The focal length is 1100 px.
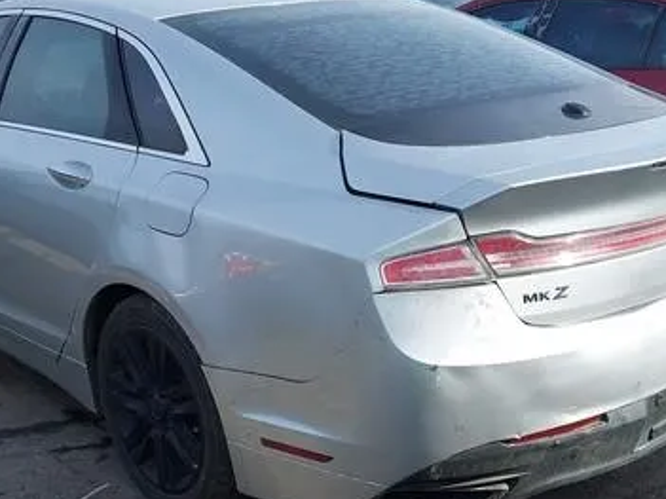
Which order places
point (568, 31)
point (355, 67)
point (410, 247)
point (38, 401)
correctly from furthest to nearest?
point (568, 31) > point (38, 401) > point (355, 67) > point (410, 247)

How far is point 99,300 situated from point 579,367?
63.0 inches

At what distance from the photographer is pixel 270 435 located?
2.97 meters

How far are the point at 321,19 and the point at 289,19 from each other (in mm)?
121

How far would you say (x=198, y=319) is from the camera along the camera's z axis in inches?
121

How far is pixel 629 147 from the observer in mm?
3029

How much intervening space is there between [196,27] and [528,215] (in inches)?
55.0

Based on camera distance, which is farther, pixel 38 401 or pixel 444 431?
pixel 38 401

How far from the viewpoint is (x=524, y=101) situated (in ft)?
10.9

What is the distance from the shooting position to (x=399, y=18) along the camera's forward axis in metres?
3.95

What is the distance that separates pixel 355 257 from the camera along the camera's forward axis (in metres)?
2.68

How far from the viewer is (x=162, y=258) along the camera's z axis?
3.21 meters

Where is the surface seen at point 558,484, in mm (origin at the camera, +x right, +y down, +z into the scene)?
(602, 631, 2991)

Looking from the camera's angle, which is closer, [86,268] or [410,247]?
[410,247]

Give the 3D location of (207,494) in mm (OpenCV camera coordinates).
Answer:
(-374, 734, 3267)

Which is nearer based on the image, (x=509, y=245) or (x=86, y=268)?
(x=509, y=245)

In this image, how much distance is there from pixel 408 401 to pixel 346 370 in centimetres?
18

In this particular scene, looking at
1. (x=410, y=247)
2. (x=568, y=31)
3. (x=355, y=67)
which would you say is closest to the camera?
(x=410, y=247)

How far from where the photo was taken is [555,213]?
2787mm

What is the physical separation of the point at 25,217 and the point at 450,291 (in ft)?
6.11

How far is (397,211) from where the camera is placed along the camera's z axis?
2.72 m

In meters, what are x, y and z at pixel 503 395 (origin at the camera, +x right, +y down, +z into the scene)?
(0.41, 0.35, 2.71)

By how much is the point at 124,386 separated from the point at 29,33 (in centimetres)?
156
